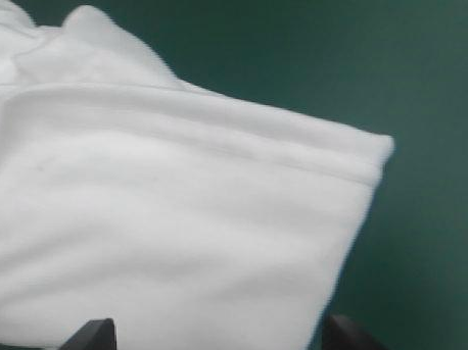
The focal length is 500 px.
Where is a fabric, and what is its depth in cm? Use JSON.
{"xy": [68, 186], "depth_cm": 22.7}
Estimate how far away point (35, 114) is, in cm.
23.0
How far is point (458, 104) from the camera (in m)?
0.196
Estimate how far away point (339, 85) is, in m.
0.209
